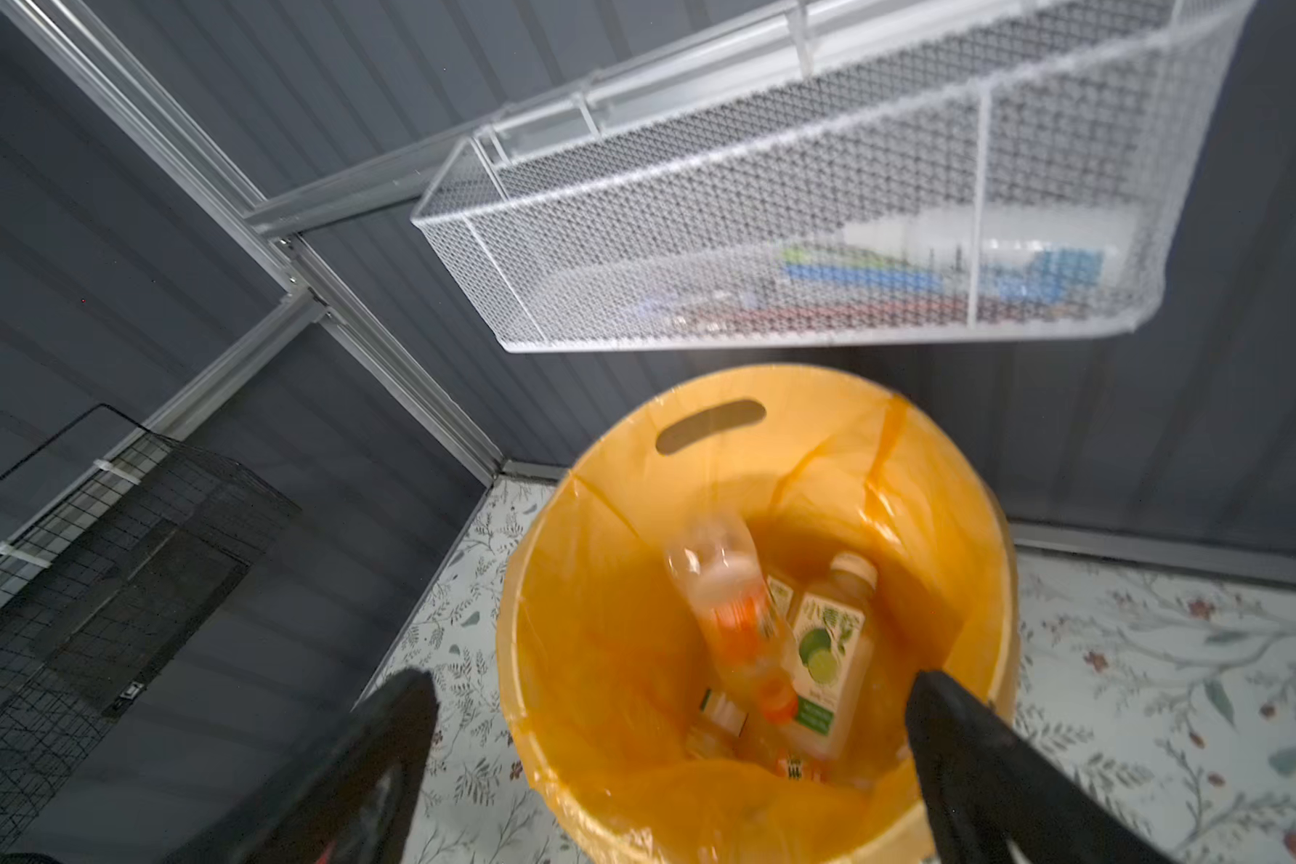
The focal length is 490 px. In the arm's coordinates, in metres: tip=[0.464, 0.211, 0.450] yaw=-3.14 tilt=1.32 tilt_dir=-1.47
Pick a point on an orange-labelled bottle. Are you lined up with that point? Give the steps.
Orange-labelled bottle: at (725, 610)
Spot straight below the gripper: (800, 837)
Error right in the picture: about -0.035 m
Error up in the picture: about 0.120 m
Picture right, in the arm's axes = (cos(yaw), sin(yaw)) = (cos(-3.14), sin(-3.14)) = (-1.000, -0.002)
Picture up, in the arm's axes = (-sin(yaw), cos(yaw)) = (0.002, -1.000)
Move = error right * picture right + error up * picture up = -0.035 * (-1.000, -0.002) + 0.120 * (0.002, -1.000) = (0.035, -0.120) m
Goal = tip + move = (0.464, 0.211) + (0.035, -0.120) = (0.499, 0.091) m
Length of the move = sqrt(0.035^2 + (-0.120)^2) = 0.125 m
Lined up (within 0.02 m)? 0.125 >= 0.02, so no
